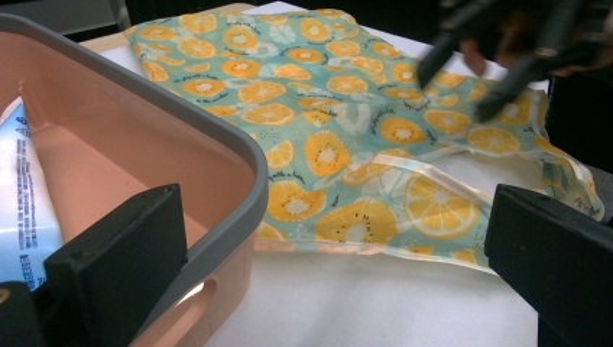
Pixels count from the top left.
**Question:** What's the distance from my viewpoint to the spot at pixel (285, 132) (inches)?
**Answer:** I'd say 11.2 inches.

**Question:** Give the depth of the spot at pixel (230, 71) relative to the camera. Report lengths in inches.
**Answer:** Approximately 15.0 inches.

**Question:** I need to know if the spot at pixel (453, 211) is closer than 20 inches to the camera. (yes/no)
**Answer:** Yes

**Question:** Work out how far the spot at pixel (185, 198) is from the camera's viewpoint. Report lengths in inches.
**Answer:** Around 8.1 inches.

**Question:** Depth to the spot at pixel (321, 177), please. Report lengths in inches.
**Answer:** Its depth is about 9.9 inches.

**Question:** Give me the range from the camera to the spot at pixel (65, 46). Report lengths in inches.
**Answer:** I'd say 8.0 inches.

